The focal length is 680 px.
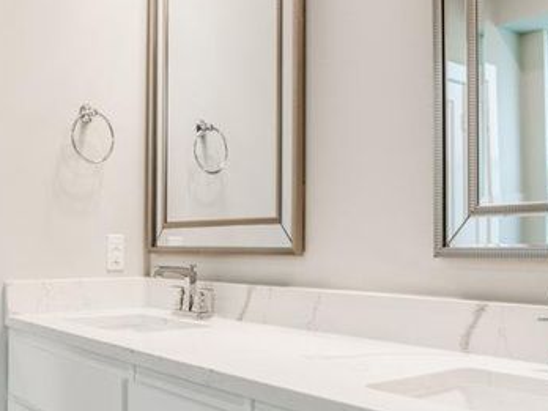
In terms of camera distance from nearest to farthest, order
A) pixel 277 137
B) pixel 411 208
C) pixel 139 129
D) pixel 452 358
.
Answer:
pixel 452 358, pixel 411 208, pixel 277 137, pixel 139 129

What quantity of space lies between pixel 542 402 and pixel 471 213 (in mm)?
414

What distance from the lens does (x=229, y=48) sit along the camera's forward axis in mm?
1902

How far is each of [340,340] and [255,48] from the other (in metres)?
0.82

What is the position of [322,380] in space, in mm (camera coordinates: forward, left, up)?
(992, -68, -255)

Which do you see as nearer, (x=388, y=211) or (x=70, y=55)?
(x=388, y=211)

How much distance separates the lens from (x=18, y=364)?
170cm

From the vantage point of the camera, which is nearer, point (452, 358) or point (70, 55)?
point (452, 358)

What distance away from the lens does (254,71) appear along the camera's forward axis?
1828 millimetres

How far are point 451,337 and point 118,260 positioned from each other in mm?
1107

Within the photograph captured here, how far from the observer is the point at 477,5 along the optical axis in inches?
55.4

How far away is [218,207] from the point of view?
1912 mm

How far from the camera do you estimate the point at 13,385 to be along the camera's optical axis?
1.73m

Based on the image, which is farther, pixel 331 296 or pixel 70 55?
pixel 70 55

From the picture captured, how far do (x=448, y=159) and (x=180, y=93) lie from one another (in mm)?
924

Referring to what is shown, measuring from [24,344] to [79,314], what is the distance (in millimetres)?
217

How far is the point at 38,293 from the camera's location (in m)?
1.83

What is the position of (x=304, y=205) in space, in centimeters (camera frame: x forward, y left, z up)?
(171, -7, 0)

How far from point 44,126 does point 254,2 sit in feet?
2.22

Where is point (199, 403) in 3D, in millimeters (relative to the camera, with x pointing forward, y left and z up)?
(1097, 124, -327)

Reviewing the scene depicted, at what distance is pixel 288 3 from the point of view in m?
1.75

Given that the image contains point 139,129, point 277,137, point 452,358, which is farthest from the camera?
point 139,129

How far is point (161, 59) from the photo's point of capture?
2.11m
